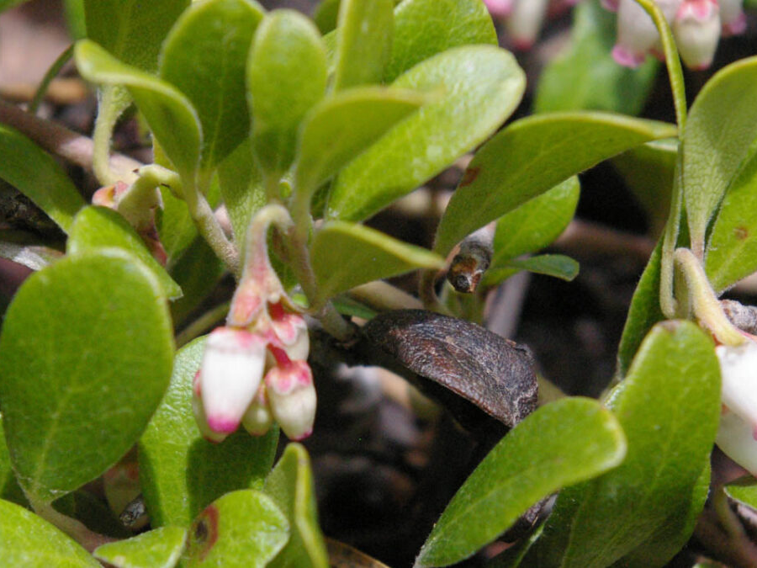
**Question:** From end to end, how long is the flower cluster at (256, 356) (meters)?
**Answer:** 0.013 m

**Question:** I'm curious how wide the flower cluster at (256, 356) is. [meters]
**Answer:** 0.006 m

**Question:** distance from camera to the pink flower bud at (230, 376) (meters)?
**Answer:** 0.071 m

